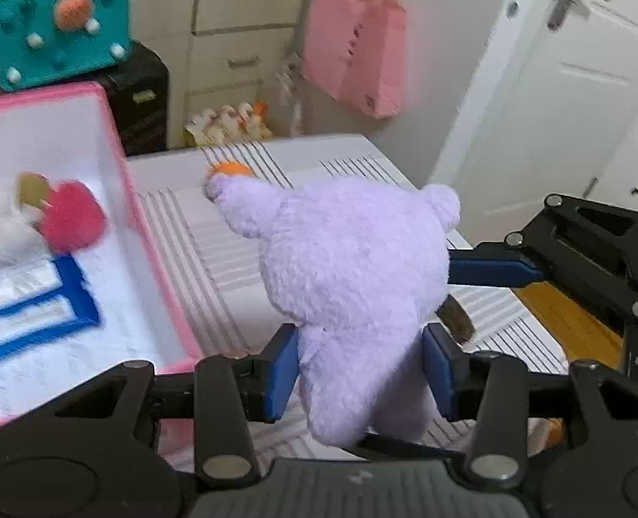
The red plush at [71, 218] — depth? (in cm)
33.3 cm, roughly.
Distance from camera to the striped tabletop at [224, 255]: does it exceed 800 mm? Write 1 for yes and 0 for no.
0
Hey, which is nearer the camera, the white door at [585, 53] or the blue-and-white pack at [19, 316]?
The blue-and-white pack, by the look of it.
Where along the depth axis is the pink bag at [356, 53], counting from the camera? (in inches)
Roughly 39.1 in from the viewpoint.
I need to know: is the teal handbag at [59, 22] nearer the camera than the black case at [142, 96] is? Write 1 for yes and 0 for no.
1
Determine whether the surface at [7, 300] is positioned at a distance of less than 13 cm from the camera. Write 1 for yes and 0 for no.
0
